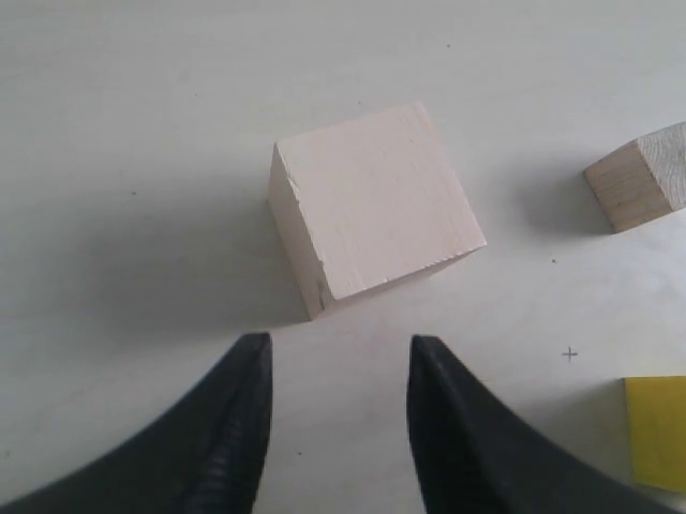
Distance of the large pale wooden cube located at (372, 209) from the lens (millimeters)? ~243 millimeters
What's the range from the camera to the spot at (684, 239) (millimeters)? ~365 millimeters
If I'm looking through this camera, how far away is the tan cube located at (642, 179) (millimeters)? ~321 millimeters
